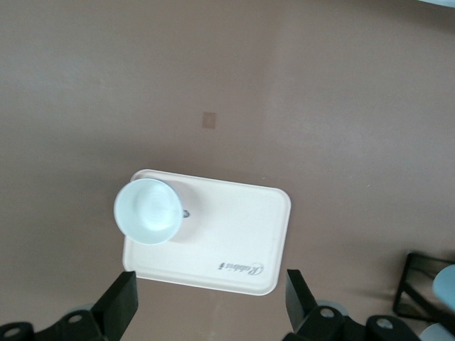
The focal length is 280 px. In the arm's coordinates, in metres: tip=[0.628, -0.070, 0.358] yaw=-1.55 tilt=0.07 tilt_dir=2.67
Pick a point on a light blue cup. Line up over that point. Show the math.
Light blue cup: pixel (147, 205)
Where the gripper would land: (230, 177)
Error right in the image ~ -0.157 m
Error up in the image ~ -0.049 m
Image right, in the arm's axes = (cos(yaw), sin(yaw)) = (cos(-1.55), sin(-1.55)) = (0.021, -1.000)
Image up, in the arm's axes = (-sin(yaw), cos(yaw)) = (1.000, 0.021)
Move = error right * image right + error up * image up = -0.157 * (0.021, -1.000) + (-0.049) * (1.000, 0.021) = (-0.052, 0.156) m
Goal = tip + move = (0.628, -0.070) + (-0.052, 0.156) = (0.576, 0.086) m
Length of the move = sqrt((-0.052)**2 + 0.156**2) = 0.164 m
Lined up before the move (within 0.02 m)? 0.164 >= 0.02, so no
